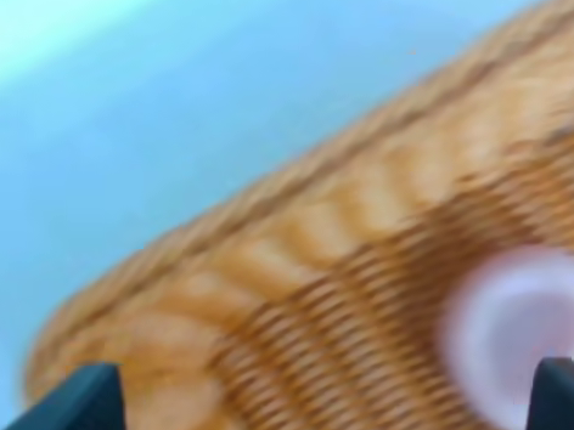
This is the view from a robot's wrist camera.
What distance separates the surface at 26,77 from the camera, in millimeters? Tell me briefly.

Depth: 309mm.

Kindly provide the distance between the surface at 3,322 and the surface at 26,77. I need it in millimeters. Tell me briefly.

Approximately 102mm.

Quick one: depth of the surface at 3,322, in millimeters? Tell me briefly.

Close to 309mm.

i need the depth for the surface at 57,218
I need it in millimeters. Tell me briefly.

The surface at 57,218 sits about 310mm away.

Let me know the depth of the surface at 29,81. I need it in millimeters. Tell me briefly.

Roughly 310mm from the viewpoint.

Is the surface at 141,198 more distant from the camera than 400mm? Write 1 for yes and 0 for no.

0

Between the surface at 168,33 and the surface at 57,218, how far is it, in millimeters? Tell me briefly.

90mm or so.

